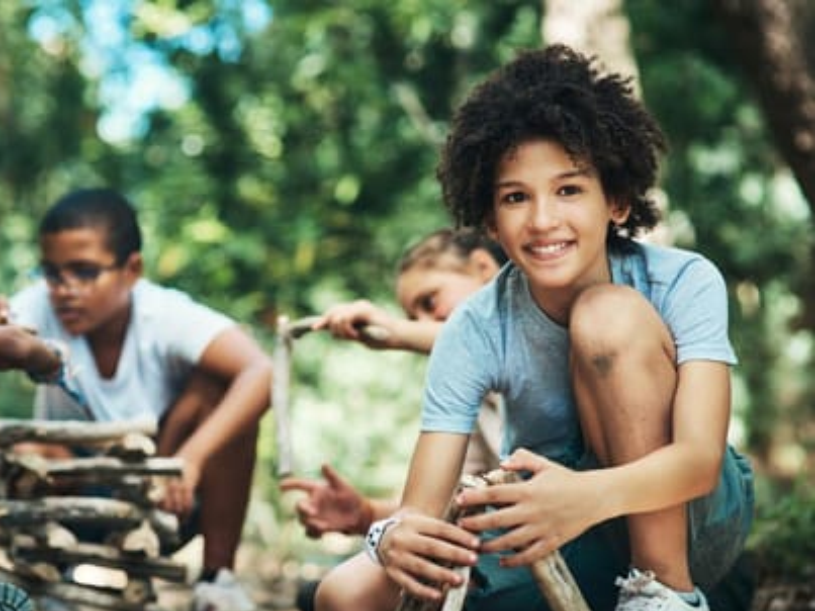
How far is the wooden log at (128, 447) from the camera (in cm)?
386.5
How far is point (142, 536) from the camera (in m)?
3.928
